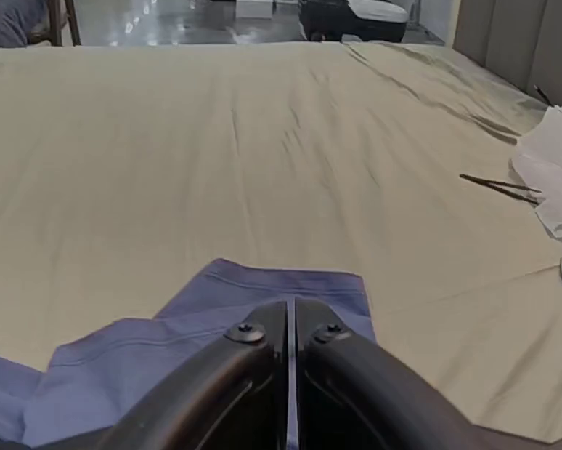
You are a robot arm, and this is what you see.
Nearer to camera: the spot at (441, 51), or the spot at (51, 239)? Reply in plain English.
the spot at (51, 239)
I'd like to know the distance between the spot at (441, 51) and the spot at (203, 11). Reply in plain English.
Just about 291.0 cm.
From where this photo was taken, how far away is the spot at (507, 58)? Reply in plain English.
Estimated at 75.6 cm.
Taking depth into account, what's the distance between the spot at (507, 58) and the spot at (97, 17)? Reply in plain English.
~339.3 cm
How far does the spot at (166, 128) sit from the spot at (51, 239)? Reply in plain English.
Around 24.7 cm.
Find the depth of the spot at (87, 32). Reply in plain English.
Looks like 265.1 cm.
